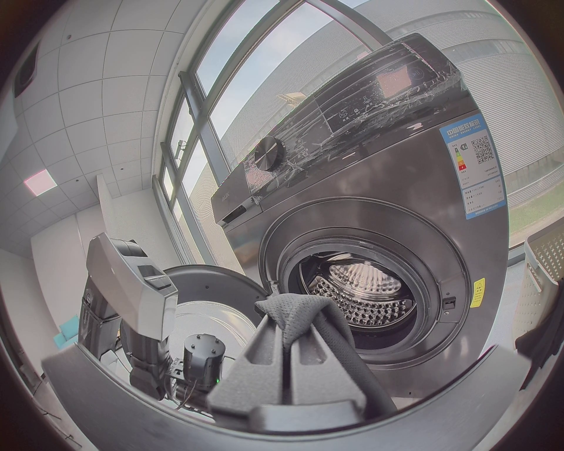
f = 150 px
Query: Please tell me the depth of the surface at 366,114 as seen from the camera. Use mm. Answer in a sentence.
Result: In camera coordinates, the surface at 366,114 has a depth of 141 millimeters.
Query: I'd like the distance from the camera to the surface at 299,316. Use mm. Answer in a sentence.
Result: Seen from the camera, the surface at 299,316 lies at a depth of 72 millimeters.
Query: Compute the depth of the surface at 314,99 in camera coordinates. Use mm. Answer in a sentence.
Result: The camera sees the surface at 314,99 at a depth of 179 millimeters.
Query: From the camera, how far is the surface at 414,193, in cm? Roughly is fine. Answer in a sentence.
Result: The estimated depth of the surface at 414,193 from the camera is 15 centimeters.
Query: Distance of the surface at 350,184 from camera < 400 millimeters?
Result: yes
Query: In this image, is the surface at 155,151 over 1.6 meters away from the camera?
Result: yes
